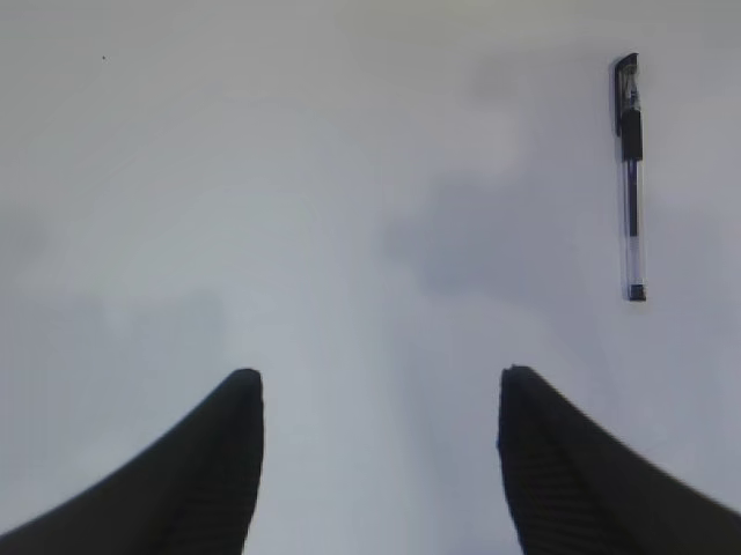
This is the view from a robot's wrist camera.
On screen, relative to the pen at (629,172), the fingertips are lower.
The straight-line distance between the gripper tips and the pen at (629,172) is 0.27 metres.
